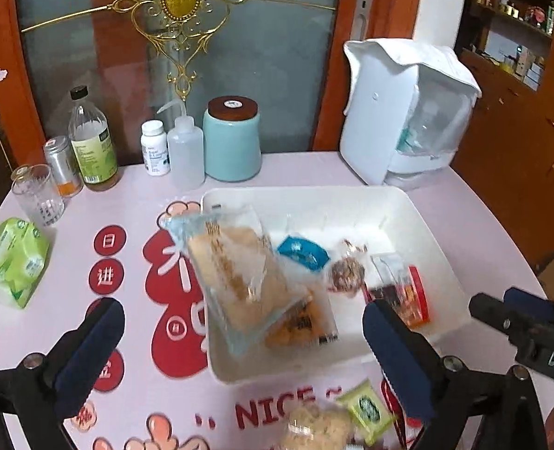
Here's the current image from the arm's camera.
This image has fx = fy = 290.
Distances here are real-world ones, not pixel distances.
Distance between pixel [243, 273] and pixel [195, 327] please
0.108 meters
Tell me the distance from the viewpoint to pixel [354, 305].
0.360 meters
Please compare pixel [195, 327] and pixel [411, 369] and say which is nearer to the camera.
pixel [411, 369]
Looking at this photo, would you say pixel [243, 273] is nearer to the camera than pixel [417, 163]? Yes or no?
yes
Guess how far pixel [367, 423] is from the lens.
0.245 meters
